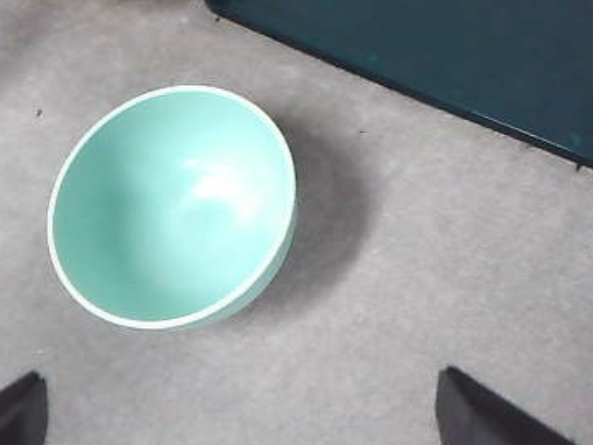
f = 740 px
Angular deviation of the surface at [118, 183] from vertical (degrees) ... 22
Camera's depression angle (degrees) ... 65
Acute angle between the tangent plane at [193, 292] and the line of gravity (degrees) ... 58
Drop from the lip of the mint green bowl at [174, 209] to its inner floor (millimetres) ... 53
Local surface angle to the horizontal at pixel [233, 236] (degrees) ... 10
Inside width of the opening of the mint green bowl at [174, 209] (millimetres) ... 112
